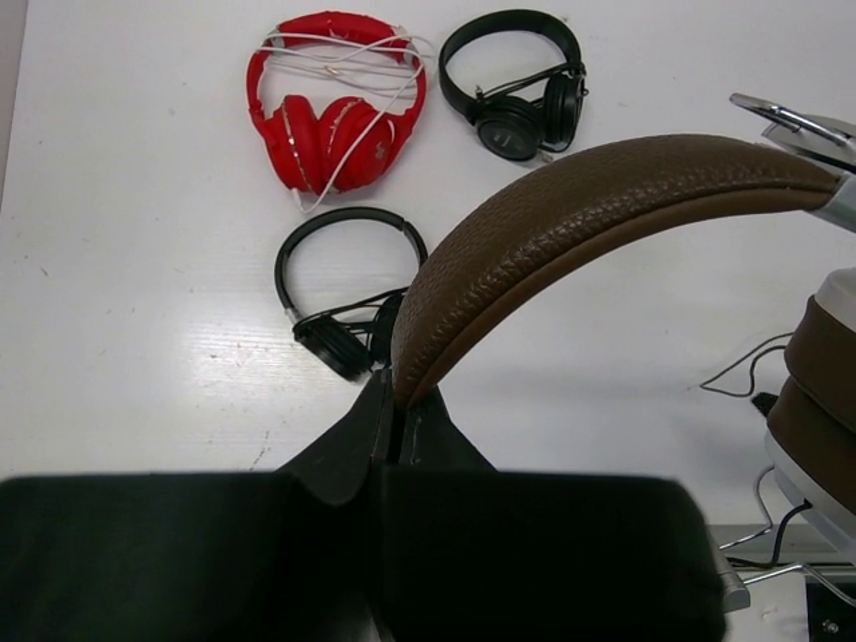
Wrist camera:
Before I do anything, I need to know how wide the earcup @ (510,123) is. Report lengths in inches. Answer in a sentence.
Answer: A gripper closing on the earcup @ (510,123) needs an opening of about 2.6 inches.
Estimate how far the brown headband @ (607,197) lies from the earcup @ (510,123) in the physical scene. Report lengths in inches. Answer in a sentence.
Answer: The Euclidean distance from the earcup @ (510,123) to the brown headband @ (607,197) measures 17.4 inches.
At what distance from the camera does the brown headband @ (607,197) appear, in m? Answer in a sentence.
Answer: The distance between the lens and the brown headband @ (607,197) is 0.098 metres.
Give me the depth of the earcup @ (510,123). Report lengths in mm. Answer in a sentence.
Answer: The earcup @ (510,123) appears at a camera distance of 504 millimetres.
